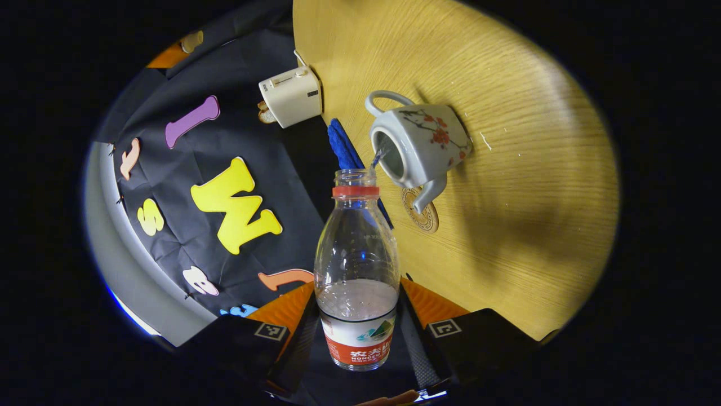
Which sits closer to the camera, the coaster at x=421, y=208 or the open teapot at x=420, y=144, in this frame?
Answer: The open teapot
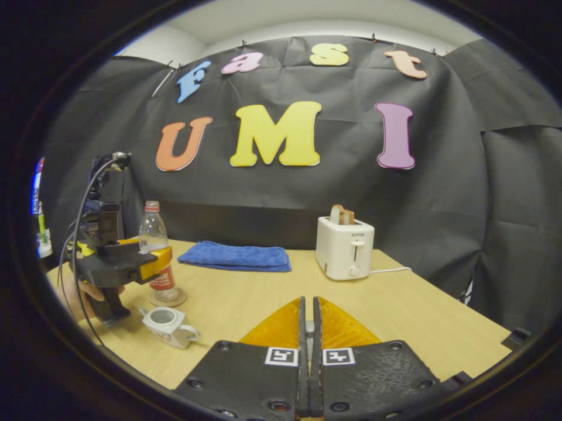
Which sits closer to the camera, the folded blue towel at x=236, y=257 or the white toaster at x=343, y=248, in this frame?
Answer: The white toaster
